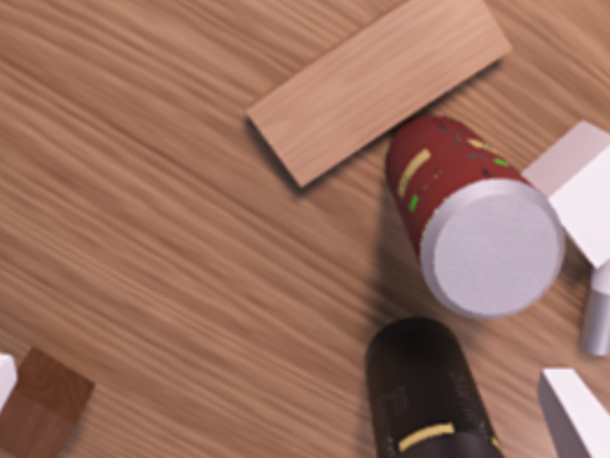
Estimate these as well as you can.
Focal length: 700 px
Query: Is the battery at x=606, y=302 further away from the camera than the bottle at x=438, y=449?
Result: yes
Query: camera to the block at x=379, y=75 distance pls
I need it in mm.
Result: 322
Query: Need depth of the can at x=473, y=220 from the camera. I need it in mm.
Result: 231
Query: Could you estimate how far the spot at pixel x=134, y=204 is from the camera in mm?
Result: 370
